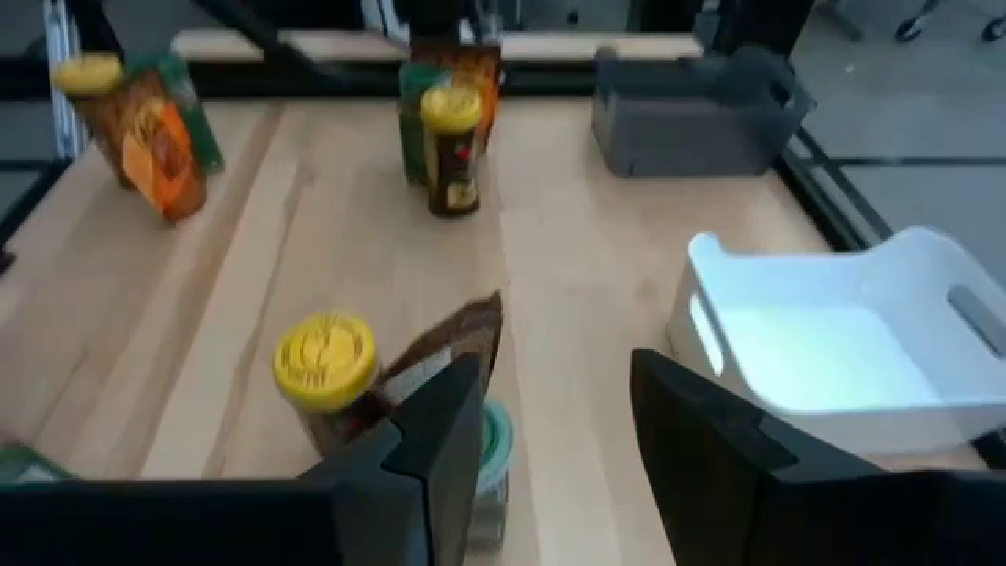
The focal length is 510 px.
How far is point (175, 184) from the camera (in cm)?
43.7
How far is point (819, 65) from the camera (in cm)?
274.1
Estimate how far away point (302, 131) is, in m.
0.557
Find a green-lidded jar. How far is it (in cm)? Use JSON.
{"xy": [165, 62], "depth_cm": 42.4}
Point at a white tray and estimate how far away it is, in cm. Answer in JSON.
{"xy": [854, 338], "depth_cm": 38.8}
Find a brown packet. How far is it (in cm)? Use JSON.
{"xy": [466, 332], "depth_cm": 24.9}
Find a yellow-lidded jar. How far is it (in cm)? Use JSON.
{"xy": [326, 367], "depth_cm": 23.5}
